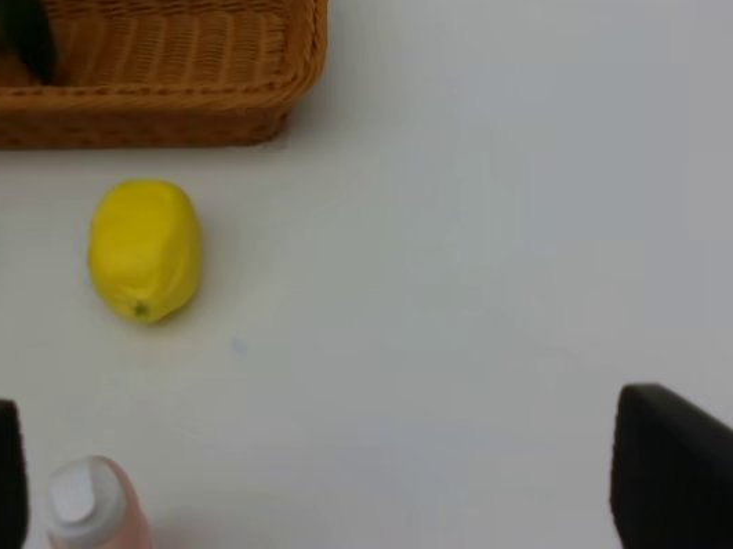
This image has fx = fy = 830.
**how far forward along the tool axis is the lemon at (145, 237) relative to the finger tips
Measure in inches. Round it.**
About 12 inches, forward only.

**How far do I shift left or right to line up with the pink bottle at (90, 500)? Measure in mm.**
69 millimeters to the left.

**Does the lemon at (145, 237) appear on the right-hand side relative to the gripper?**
no

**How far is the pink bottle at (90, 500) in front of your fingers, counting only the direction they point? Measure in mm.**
Estimated 119 millimeters.

